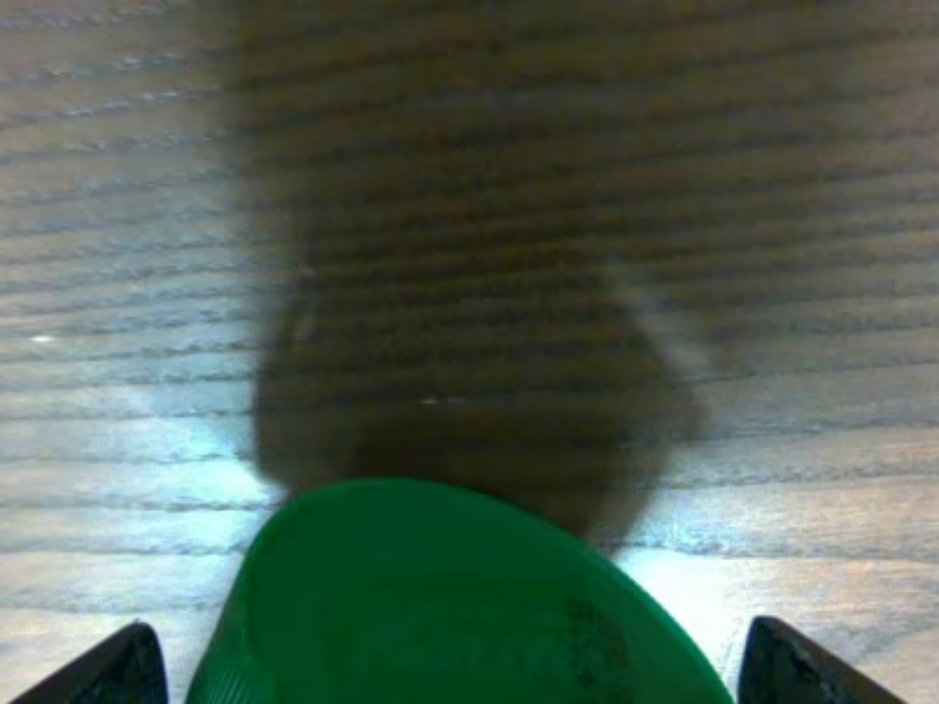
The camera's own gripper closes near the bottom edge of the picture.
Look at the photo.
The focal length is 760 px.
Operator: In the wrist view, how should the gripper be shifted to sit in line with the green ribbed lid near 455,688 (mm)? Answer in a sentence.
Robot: The sideways and vertical offset from the gripper's axis to the green ribbed lid near 455,688 is 2 millimetres right and 8 millimetres up.
